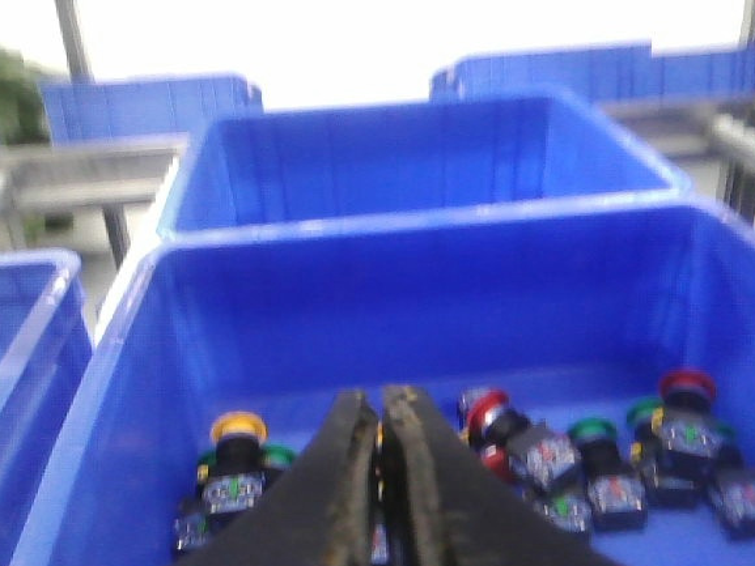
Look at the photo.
Should the camera pan left to bring the blue crate located at 128,394 to the centre of the shot?
yes
If someone looked at this image through the back of the sheet, on which side of the red-capped button located at 487,416 would they see the yellow-capped button located at 234,429, left or right?
right
Imagine looking back at the camera from the far side of the scene. Would the red-capped button located at 487,416 be on your right or left compared to the yellow-capped button located at 234,429?
left
If the photo were rotated a quarter turn counterclockwise, would the blue crate located at 128,394 end up nearer the top or bottom?
bottom
